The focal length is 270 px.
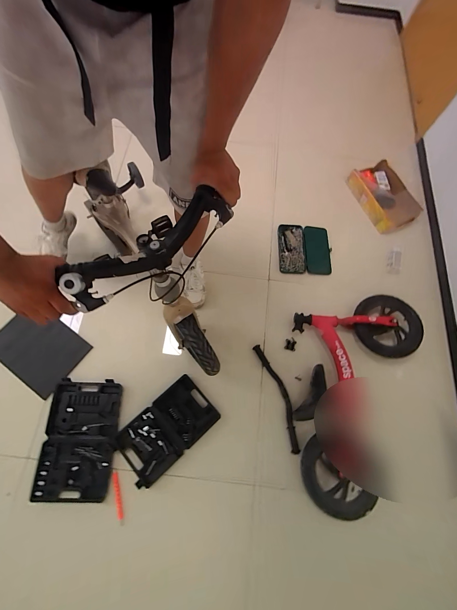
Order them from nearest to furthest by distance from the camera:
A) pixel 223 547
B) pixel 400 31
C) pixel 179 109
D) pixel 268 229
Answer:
1. pixel 179 109
2. pixel 223 547
3. pixel 268 229
4. pixel 400 31

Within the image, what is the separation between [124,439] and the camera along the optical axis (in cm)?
95.3

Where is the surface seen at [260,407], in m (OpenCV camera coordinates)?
(0.124, 0.397, 1.031)

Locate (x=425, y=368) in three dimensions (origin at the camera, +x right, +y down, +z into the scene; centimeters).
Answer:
(87.1, 27.9, 117.7)

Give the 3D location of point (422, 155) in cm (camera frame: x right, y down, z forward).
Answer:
(102.6, -79.0, 140.5)

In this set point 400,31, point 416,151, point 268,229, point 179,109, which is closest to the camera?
point 179,109

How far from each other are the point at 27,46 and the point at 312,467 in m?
1.25

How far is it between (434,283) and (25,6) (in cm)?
154.7

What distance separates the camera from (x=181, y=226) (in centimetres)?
55.4

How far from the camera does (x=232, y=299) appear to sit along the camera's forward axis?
1206mm

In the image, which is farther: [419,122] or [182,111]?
[419,122]

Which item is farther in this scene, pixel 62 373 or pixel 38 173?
pixel 62 373

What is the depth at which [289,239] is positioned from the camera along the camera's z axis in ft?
4.08

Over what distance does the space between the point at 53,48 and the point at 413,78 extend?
78.03 inches

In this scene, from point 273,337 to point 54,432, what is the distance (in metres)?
0.87

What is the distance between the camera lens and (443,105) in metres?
1.38

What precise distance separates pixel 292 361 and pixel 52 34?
1.07m

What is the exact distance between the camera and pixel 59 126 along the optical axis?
544 mm

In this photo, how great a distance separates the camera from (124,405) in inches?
38.67

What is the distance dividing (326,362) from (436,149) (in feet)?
3.96

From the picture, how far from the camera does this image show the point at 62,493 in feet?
2.90

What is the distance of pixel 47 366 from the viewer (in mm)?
1064

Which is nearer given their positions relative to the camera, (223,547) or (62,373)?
(223,547)
